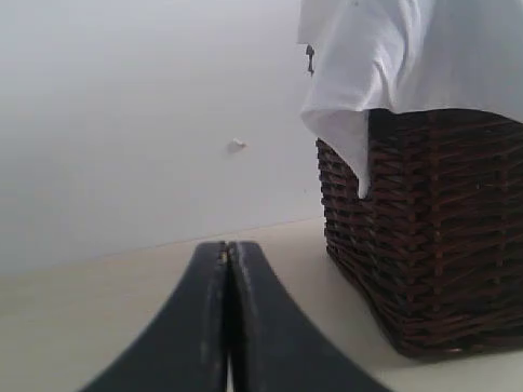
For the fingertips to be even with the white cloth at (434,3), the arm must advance 0.26 m.
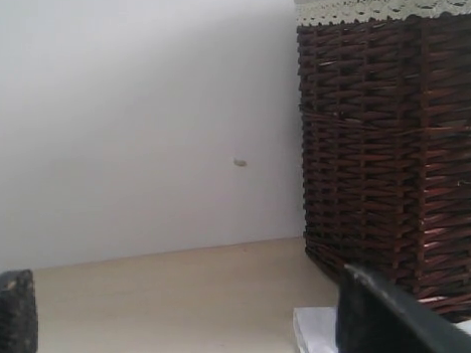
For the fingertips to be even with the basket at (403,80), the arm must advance 0.33 m.
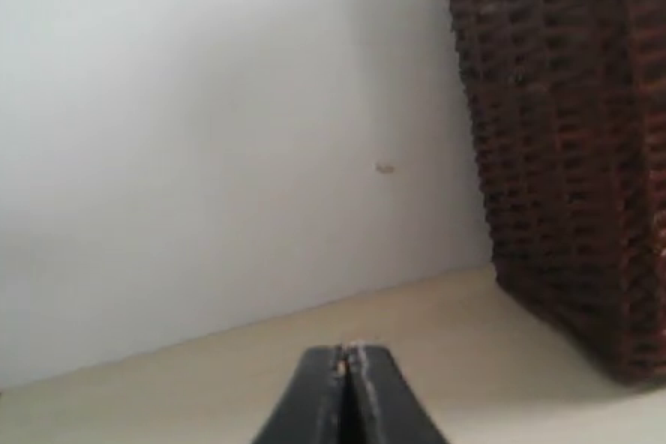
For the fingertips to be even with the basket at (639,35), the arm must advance 0.32 m.
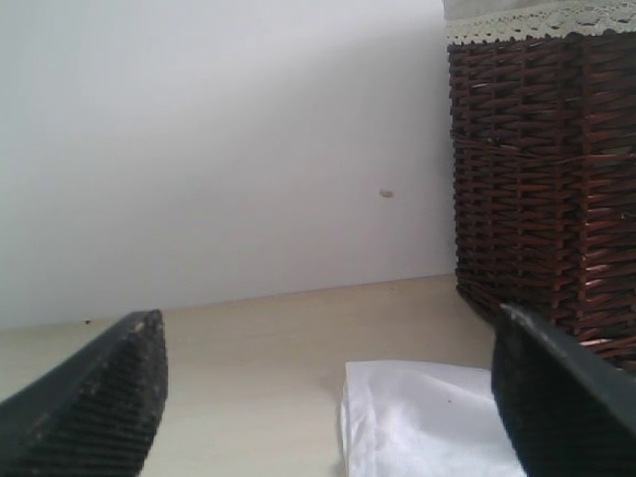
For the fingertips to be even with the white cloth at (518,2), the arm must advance 0.38 m.
